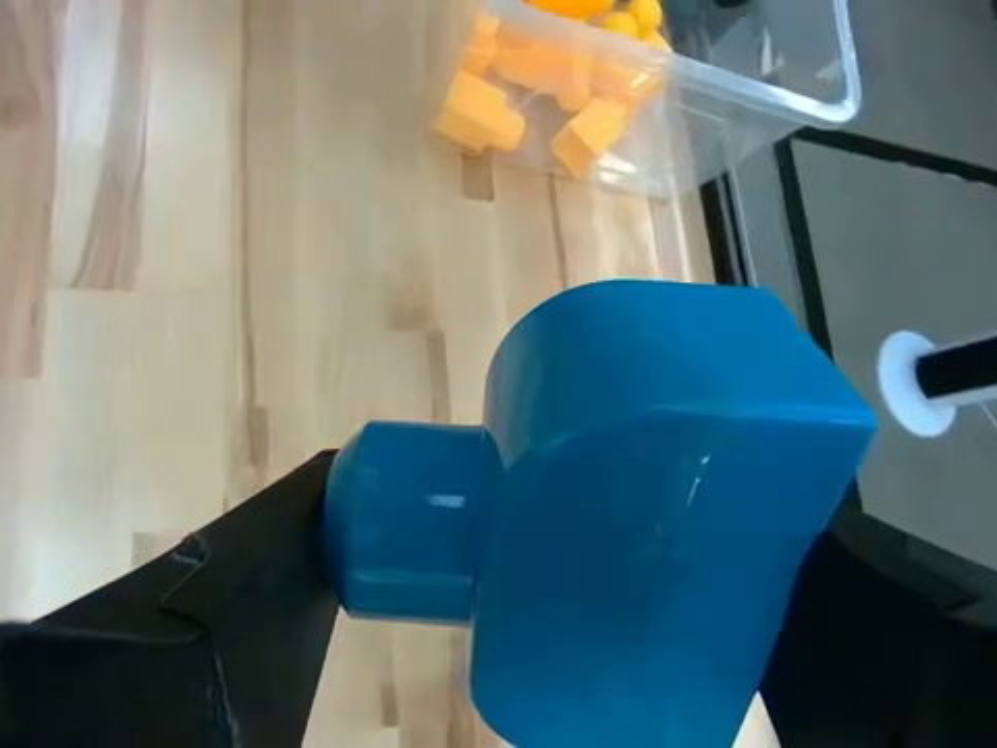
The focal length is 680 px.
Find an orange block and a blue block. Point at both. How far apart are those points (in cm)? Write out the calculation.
Orange block: at (482, 123), depth ≈ 45.0 cm
Blue block: at (593, 526), depth ≈ 7.2 cm
Gap across the image ≈ 18.0 cm
Depth gap = 45.0 - 7.2 = 37.8 cm
Total distance = sqrt(gap across the image^2 + depth gap^2) = sqrt(18.0^2 + 37.8^2) = 41.9 cm
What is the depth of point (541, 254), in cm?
47.4
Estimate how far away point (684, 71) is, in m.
0.356
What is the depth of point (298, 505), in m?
0.083
